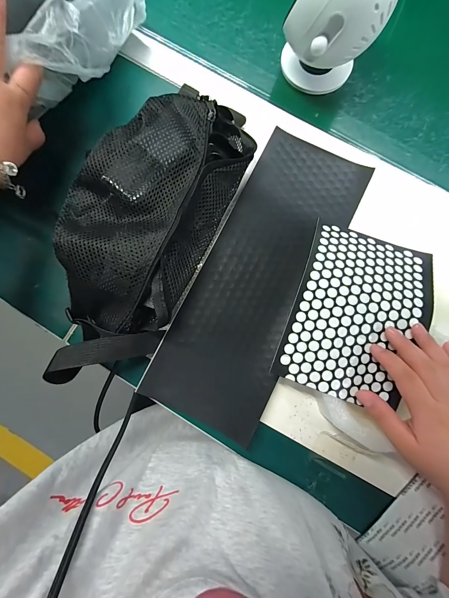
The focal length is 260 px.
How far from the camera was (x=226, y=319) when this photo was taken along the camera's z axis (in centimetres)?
29.4

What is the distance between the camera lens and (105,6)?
26.1 centimetres

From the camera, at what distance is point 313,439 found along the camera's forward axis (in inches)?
11.26

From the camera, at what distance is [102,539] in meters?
0.18

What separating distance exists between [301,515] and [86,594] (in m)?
0.17

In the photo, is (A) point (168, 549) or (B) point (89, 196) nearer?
(A) point (168, 549)

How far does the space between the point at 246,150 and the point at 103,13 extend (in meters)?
0.20

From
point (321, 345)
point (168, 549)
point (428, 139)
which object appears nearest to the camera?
point (168, 549)

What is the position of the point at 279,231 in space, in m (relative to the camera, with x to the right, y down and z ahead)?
(0.066, -0.082, 0.311)

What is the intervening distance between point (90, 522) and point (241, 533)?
0.12 m

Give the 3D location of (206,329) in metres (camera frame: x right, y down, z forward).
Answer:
(-0.020, 0.035, 0.292)

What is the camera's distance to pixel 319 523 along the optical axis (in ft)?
0.78

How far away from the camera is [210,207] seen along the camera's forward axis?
28.9 centimetres

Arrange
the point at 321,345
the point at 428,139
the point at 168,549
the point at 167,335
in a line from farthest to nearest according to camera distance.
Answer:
the point at 428,139 > the point at 167,335 > the point at 321,345 > the point at 168,549

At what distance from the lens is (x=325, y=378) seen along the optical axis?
256mm

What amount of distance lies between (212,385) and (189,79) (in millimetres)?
391

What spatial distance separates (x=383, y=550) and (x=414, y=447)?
0.14 m

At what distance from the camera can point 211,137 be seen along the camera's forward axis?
0.926ft

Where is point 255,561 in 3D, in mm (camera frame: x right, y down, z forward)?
(24, 200, 196)

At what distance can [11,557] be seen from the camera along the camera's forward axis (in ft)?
0.52

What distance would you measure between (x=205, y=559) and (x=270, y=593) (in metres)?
0.05

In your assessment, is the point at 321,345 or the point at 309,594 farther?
the point at 321,345

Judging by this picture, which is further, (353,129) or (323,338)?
(353,129)
